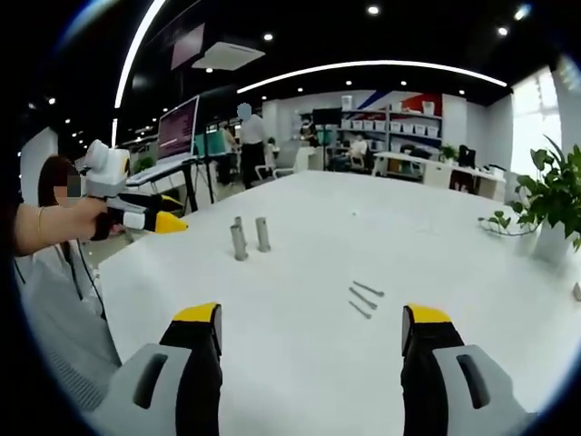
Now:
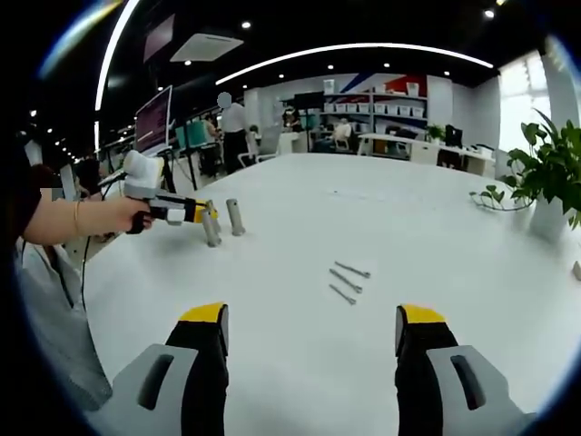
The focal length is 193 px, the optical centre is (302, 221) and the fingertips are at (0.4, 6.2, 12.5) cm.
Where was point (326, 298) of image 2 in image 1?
[344, 314]
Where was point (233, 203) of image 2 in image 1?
[262, 222]
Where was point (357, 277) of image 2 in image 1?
[372, 295]
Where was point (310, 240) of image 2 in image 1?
[330, 259]
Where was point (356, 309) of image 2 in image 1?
[370, 324]
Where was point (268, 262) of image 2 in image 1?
[293, 278]
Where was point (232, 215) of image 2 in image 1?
[260, 233]
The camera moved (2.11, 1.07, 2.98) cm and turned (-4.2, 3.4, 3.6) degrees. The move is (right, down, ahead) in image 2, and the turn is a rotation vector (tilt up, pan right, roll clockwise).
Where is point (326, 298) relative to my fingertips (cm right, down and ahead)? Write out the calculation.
Match in image 1: (344, 314)
Lens distortion: too large to triangulate
Depth ≈ 20.2 cm
Right of the camera ≈ 2.7 cm
Down from the camera ≈ 8.6 cm
From the fingertips = (right, down, depth) - fingertips = (2.7, 8.6, 20.2) - (0.4, 6.2, 12.5) = (2.3, 2.4, 7.7) cm
Between the fingers? no
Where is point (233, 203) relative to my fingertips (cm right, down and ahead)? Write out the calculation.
Match in image 1: (262, 222)
Lens distortion: too large to triangulate
Depth ≈ 30.7 cm
Right of the camera ≈ -11.6 cm
Down from the camera ≈ -3.0 cm
From the fingertips = (right, down, depth) - fingertips = (-11.6, -3.0, 30.7) - (0.4, 6.2, 12.5) = (-12.0, -9.2, 18.2) cm
Between the fingers? no
